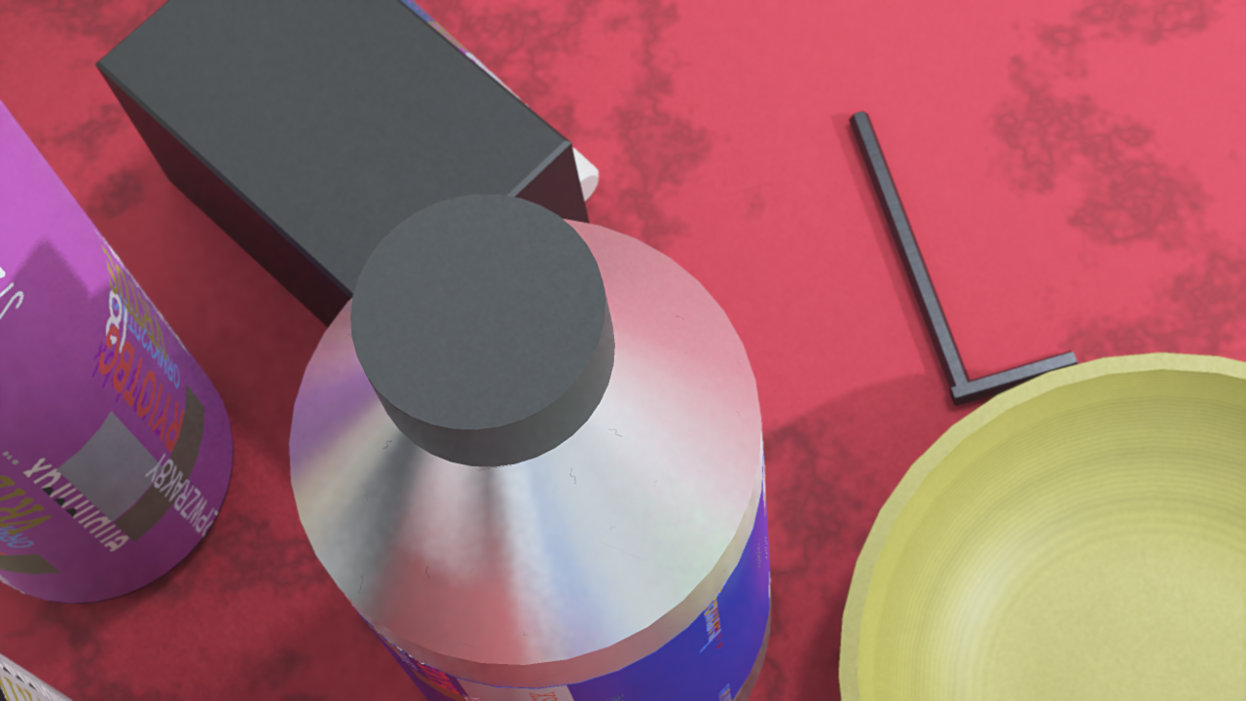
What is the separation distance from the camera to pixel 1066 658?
34.0 centimetres

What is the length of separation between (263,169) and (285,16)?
0.031 metres

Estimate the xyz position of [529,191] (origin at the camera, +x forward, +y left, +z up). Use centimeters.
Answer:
(33.9, 1.6, 2.7)

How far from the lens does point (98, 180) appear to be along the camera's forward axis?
1.304 ft

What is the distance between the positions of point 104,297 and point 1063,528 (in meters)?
0.168

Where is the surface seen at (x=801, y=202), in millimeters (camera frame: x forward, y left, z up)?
(382, -35, 29)

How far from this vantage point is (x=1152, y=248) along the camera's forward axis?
373 millimetres

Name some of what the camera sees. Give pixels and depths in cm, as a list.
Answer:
- hex key (927,288): 36.9 cm

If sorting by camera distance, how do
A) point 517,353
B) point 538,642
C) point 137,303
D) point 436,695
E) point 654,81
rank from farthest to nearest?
point 654,81 > point 137,303 > point 436,695 > point 538,642 > point 517,353

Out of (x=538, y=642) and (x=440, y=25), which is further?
(x=440, y=25)

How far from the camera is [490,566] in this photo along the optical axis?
247mm

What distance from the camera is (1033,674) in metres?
0.340

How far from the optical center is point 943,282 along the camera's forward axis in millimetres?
374

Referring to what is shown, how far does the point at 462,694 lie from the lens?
0.922 ft

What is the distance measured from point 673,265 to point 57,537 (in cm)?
12.1

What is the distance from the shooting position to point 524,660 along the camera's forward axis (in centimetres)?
25.5

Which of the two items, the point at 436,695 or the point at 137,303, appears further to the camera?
the point at 137,303

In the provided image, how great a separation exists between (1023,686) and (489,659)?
0.121 metres
